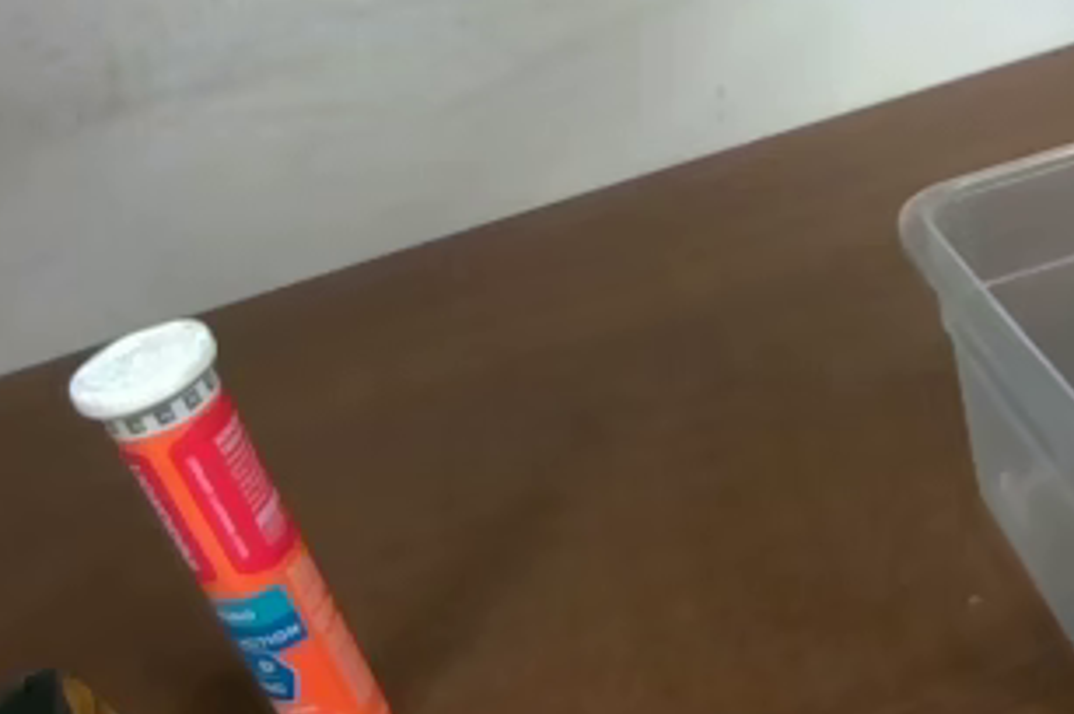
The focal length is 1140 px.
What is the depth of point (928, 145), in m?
0.576
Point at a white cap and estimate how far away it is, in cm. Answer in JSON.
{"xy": [159, 358], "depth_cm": 26.3}
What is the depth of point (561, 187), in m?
0.635
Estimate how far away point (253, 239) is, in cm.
62.0
